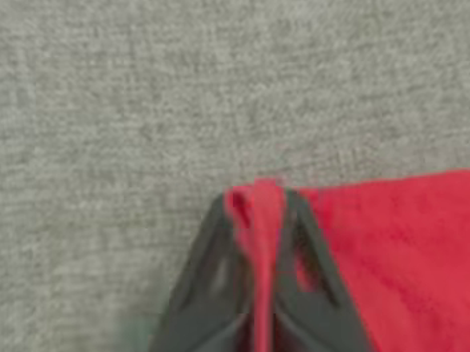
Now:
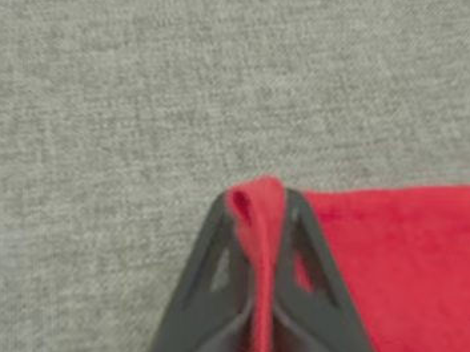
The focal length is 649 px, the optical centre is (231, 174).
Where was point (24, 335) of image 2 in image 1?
[2, 316]
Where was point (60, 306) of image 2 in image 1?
[44, 280]
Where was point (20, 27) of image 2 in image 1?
out of view
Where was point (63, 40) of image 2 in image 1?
out of view
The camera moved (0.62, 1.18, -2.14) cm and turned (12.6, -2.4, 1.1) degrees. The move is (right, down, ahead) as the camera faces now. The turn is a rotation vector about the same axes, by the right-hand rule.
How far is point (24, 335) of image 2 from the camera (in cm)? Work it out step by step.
Same point in image 1: (2, 316)
Lens distortion: small
With the camera's turn undone = (2, 316) rotated by (-12.6, 2.4, -1.1) degrees = (20, 477)
Disparity in y = 477 - 335 = 142 px
Pixels from centre = 477 - 174 = 303 px
Depth = (focal length * move down - pixels from centre * move ahead) / disparity = (649 * 1.18 - 303 * (-2.14)) / 142 = (765.82 - (-648.42)) / 142 = 1414.24 / 142 = 10.0 cm
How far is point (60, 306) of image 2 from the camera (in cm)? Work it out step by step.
Same point in image 1: (44, 280)
Lens distortion: small
With the camera's turn undone = (44, 280) rotated by (-12.6, 2.4, -1.1) degrees = (66, 436)
Disparity in y = 436 - 306 = 130 px
Pixels from centre = 436 - 174 = 262 px
Depth = (focal length * move down - pixels from centre * move ahead) / disparity = (649 * 1.18 - 262 * (-2.14)) / 130 = (765.82 - (-560.68)) / 130 = 1326.5 / 130 = 10.2 cm
